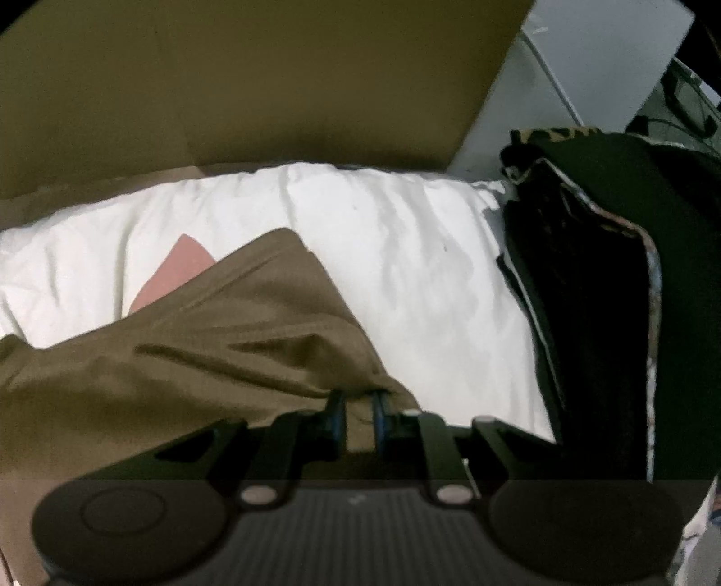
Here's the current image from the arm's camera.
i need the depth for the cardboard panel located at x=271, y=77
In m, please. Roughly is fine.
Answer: Somewhere near 0.17 metres.
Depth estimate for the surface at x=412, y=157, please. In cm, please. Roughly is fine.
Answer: The surface at x=412, y=157 sits about 25 centimetres away.
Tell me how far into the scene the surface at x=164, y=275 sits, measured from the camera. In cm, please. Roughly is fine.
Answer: Maybe 17 centimetres.
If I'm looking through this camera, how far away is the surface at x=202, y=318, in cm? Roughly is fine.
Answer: 15 centimetres, roughly.
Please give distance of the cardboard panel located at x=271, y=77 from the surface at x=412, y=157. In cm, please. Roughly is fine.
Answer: Around 13 centimetres, point to point.
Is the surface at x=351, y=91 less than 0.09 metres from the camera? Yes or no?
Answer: No.
